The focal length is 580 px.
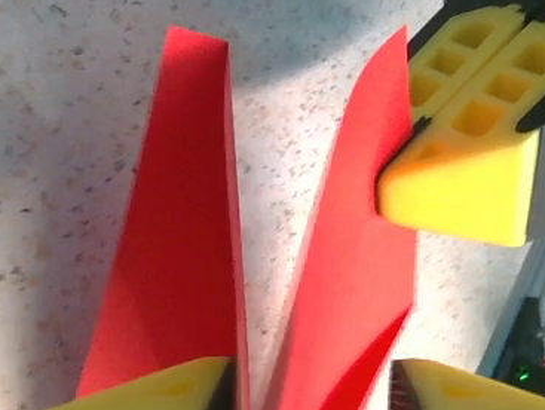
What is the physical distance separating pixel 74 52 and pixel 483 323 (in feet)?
1.155

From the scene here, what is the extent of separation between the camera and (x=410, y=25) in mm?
308

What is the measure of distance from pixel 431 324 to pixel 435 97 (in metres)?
0.219

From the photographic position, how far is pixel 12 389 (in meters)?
0.139

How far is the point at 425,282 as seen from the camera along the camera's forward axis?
32.7 cm

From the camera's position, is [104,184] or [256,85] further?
[256,85]

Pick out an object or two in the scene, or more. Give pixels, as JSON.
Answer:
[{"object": "paper", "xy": [184, 220]}]

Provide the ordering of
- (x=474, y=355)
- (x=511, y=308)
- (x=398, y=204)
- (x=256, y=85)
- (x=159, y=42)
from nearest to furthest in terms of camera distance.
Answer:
(x=398, y=204) < (x=159, y=42) < (x=256, y=85) < (x=474, y=355) < (x=511, y=308)

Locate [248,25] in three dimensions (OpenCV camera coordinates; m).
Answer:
(-0.008, -0.063, 0.201)

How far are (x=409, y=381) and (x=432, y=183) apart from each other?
0.219ft

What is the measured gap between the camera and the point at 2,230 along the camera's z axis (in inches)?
5.33

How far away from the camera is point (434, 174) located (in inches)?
5.31

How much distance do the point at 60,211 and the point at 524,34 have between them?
127mm

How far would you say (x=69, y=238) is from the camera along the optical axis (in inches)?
5.87

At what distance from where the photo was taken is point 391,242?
14.6 centimetres

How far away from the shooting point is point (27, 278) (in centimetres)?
14.1

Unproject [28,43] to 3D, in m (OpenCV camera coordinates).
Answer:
(-0.058, -0.038, 0.139)

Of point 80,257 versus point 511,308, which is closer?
point 80,257
